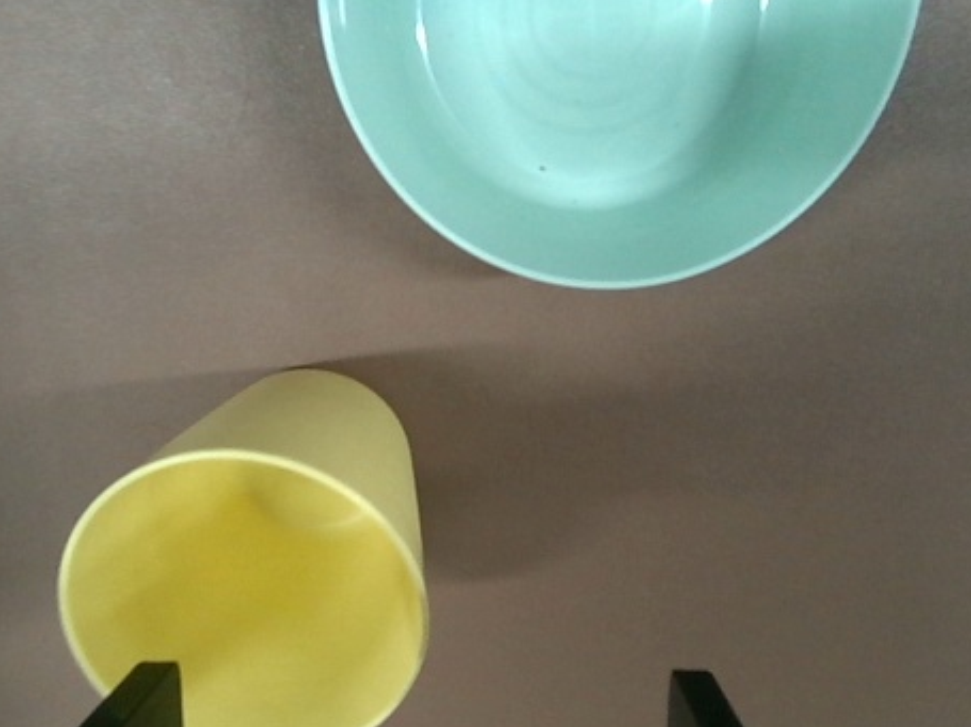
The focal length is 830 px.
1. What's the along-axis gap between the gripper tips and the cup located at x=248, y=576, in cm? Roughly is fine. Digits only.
7
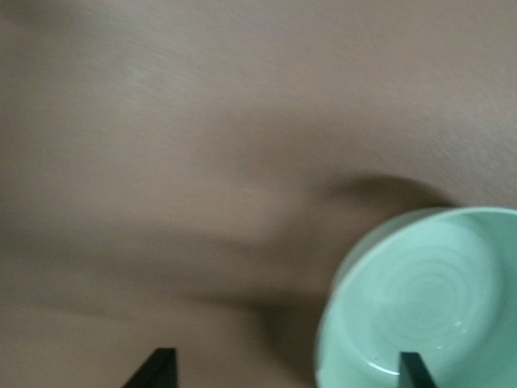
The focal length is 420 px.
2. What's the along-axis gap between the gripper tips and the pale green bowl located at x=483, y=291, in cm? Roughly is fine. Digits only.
5
